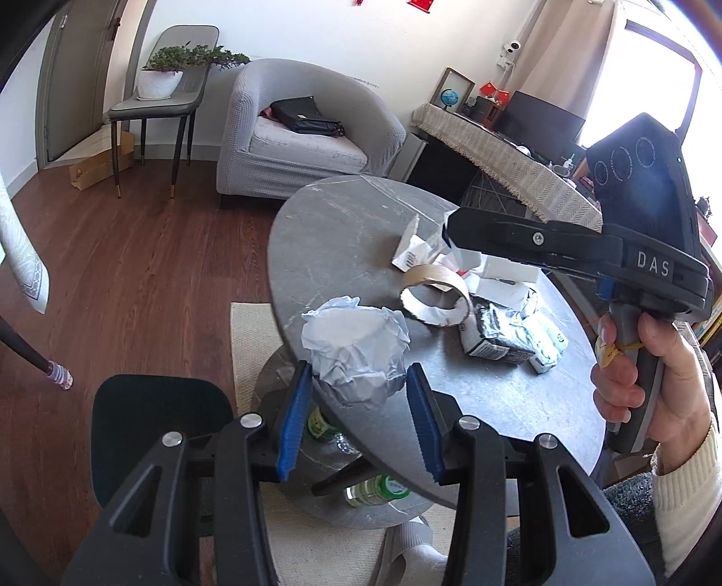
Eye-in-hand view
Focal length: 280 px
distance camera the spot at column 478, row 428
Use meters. ~0.069m
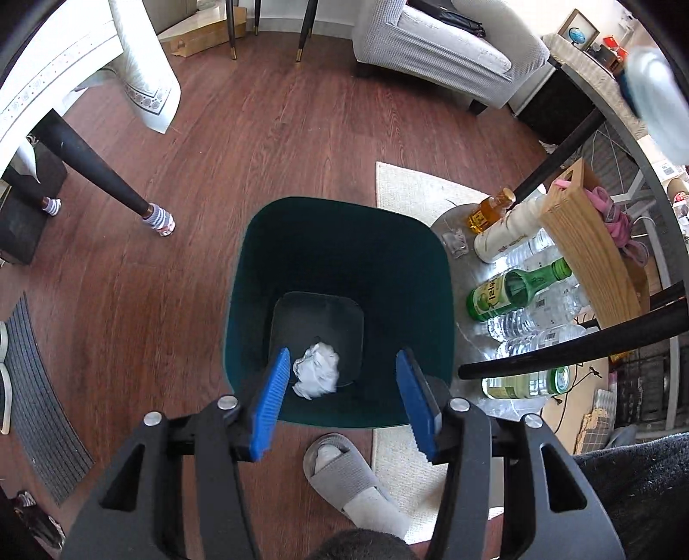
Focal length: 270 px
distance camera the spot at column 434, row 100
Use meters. ~0.893m
